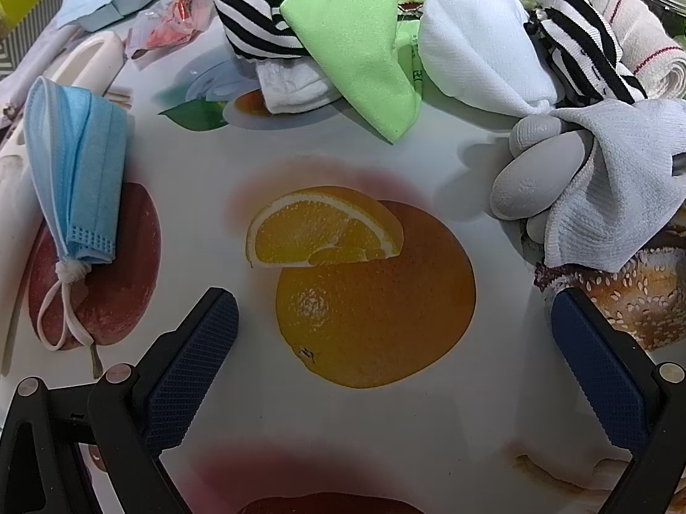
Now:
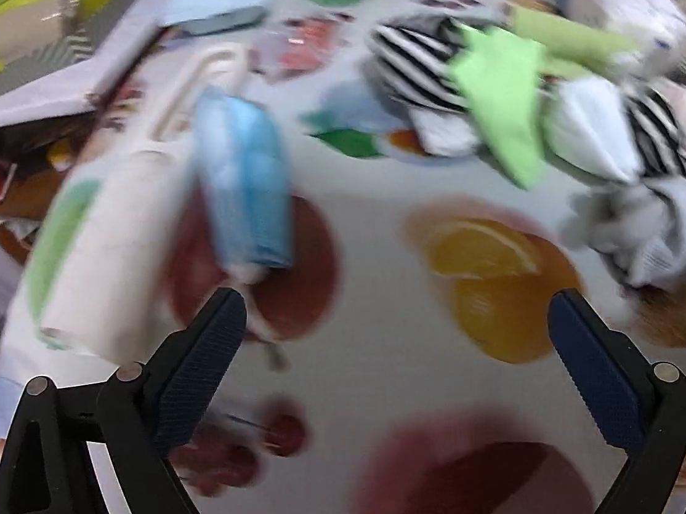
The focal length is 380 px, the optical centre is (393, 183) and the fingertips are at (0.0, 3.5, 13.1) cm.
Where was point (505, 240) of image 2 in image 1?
[355, 212]
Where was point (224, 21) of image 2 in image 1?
[111, 12]
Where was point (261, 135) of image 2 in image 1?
[93, 121]
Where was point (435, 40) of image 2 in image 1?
out of view
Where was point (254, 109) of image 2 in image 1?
[90, 96]
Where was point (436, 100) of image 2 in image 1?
[273, 47]
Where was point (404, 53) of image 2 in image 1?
[235, 0]
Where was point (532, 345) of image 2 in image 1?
[381, 361]
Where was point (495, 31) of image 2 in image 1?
out of view
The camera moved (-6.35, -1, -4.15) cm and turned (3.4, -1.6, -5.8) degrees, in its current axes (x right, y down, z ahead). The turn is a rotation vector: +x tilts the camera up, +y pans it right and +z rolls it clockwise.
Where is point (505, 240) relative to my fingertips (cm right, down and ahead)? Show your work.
Match in image 1: (355, 212)
Lens distortion: small
Without the rotation = (355, 212) rotated by (-3.4, 1.6, 5.8) degrees = (362, 231)
Shift in x = 362 − 505 = -143 px
Pixels from centre = 362 − 393 = -31 px
Depth = (focal length × move right − pixels from centre × move ahead) / shift = (380 × (-6.35) − (-31) × (-4.15)) / (-143) = (-2413 − 128.65) / (-143) = -2541.65 / (-143) = 17.8 cm
Right of the camera ≈ 5.5 cm
Down from the camera ≈ 2.8 cm
From the fingertips = (right, down, depth) − fingertips = (5.5, 2.8, 17.8) − (0.0, 3.5, 13.1) = (5.5, -0.7, 4.7) cm
Between the fingers? no
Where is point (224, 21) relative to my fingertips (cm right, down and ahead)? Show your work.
Match in image 1: (111, 12)
Lens distortion: too large to triangulate
Estimated depth ≈ 27.9 cm
Right of the camera ≈ -14.3 cm
Down from the camera ≈ -13.8 cm
From the fingertips = (right, down, depth) − fingertips = (-14.3, -13.8, 27.9) − (0.0, 3.5, 13.1) = (-14.3, -17.3, 14.8) cm
Between the fingers? no
